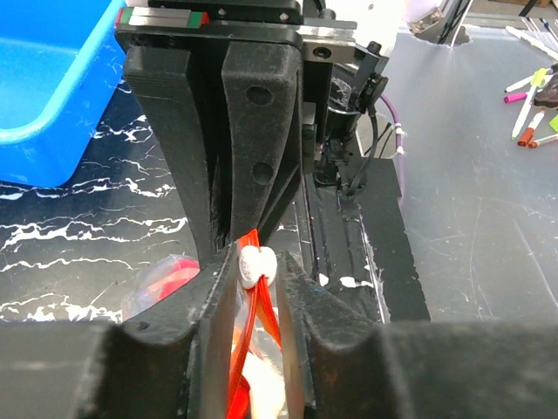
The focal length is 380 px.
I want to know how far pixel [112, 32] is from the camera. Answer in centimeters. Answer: 42.9
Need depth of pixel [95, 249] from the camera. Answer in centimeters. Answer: 40.5
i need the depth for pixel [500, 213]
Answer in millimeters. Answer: 513
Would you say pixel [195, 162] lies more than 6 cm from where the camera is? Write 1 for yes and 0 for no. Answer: 1
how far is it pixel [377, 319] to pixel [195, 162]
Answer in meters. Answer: 0.332
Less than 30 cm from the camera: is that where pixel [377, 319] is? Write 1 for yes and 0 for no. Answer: 0
